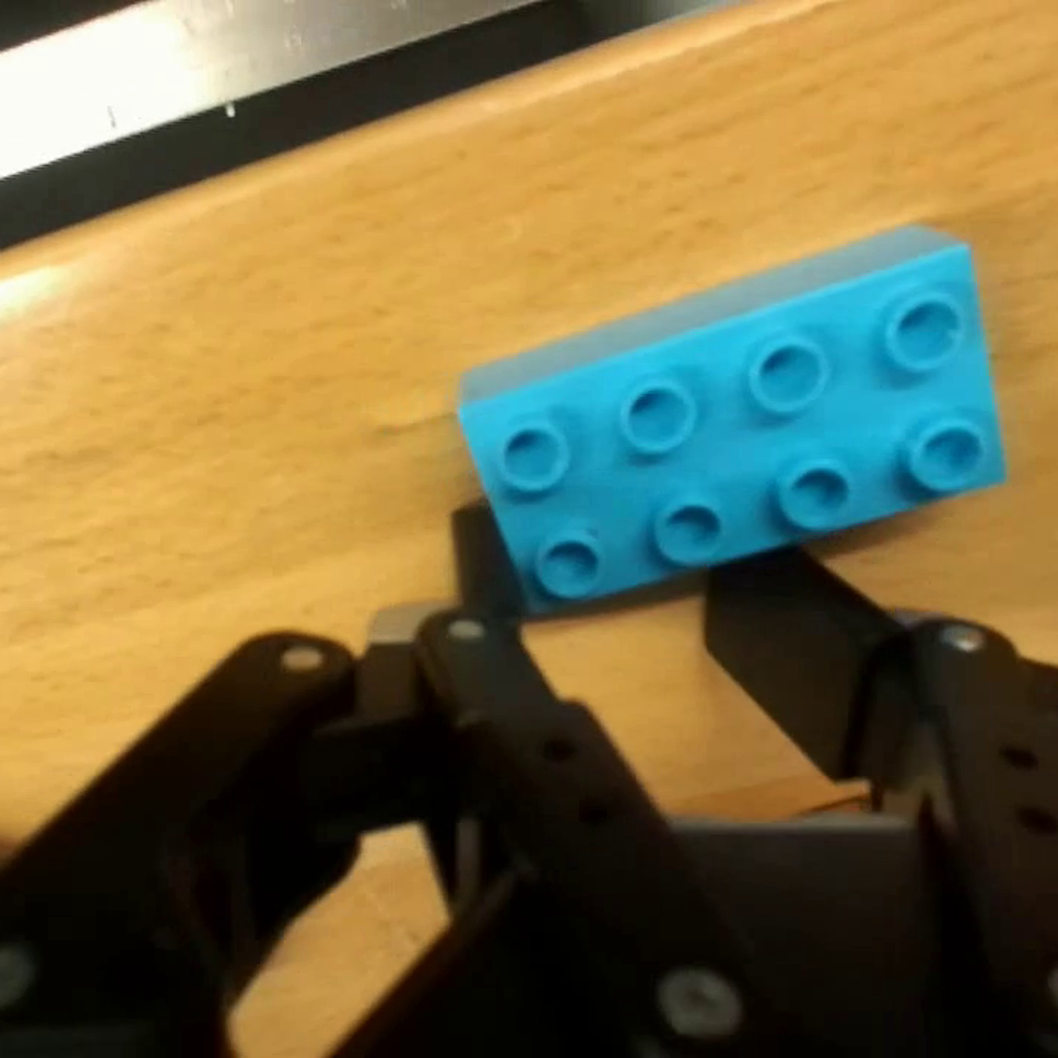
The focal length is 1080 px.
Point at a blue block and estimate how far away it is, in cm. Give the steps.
Position in the image: (767, 413)
Opposite edges: (487, 496), (985, 344)
Span in the image = √((985 − 487)² + (496 − 344)²) = 521 px
Actual span ≈ 6.4 cm
Depth = focal length × actual span / span in the image = 1080 × 6.4 / 521 = 13.3 cm
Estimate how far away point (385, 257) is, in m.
0.150
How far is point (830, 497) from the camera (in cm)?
14.2
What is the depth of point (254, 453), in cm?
16.3
